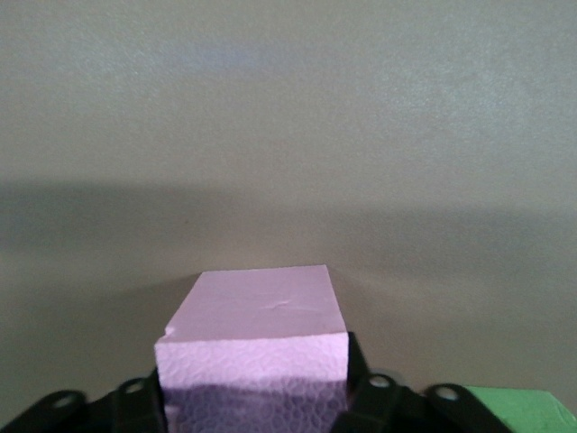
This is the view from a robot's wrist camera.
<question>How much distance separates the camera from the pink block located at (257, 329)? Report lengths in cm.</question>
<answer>Around 11.5 cm.</answer>
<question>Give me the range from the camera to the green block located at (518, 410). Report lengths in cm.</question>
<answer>Around 17.2 cm.</answer>
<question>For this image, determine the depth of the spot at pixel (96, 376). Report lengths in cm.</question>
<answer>Around 18.2 cm.</answer>
